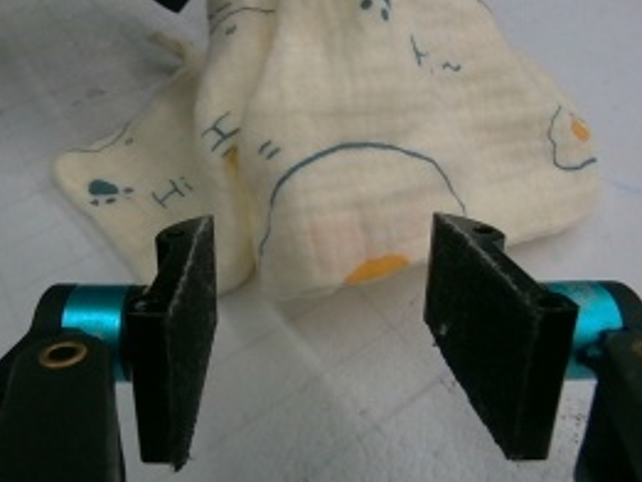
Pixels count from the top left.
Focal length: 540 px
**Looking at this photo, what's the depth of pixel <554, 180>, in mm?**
190 mm, roughly.

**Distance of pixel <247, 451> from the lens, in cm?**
Its depth is about 13.8 cm.

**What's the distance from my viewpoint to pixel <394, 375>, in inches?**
It's about 6.1 in away.

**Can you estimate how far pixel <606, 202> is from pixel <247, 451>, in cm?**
Estimated: 15.4 cm.

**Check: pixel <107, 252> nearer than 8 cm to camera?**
No

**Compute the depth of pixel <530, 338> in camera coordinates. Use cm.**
Somewhere near 6.9 cm.

